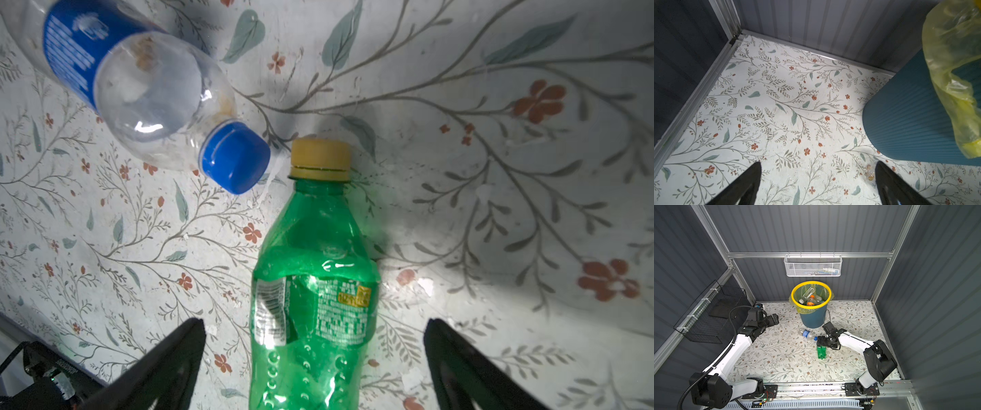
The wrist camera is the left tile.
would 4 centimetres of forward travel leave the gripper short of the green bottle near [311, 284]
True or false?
false
